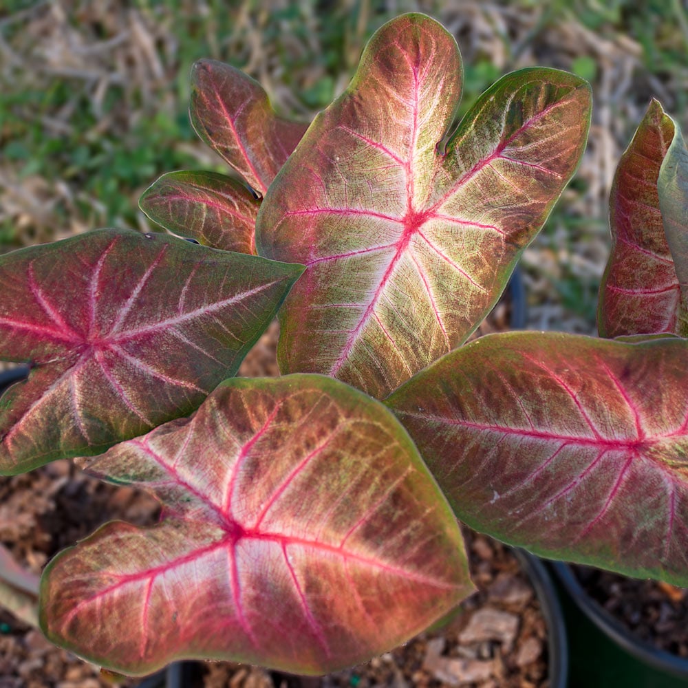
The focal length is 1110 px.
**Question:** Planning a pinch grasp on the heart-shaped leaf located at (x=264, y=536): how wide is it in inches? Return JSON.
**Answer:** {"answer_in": 4.8}

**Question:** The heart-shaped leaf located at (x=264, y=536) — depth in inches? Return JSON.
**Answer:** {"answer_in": 18.2}

